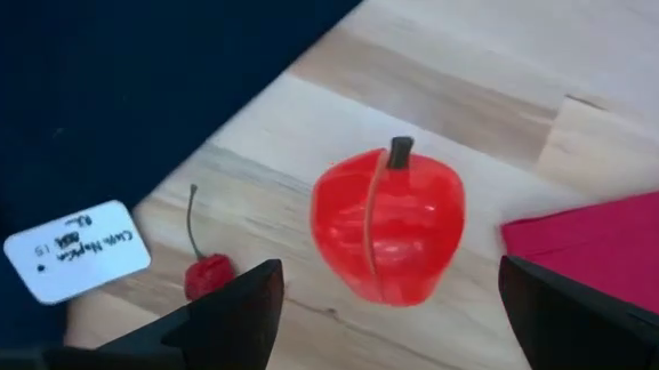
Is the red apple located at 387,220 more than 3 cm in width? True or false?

true

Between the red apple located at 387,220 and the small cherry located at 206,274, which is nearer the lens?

the red apple

